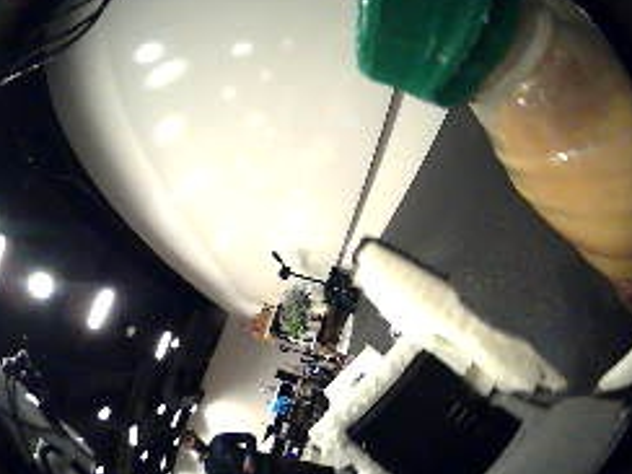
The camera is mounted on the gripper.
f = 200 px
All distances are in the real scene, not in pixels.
Prompt: Distance, the spot at pixel (237, 180) to the spot at pixel (172, 257)?
Response: 3.03 meters

Prompt: Calculate the distance from the spot at pixel (195, 247) to the spot at pixel (195, 356).
Response: 5.10 meters

Prompt: Compare the depth of the spot at pixel (369, 107) and the spot at pixel (195, 356); which is closer to the camera?
Response: The spot at pixel (369, 107)

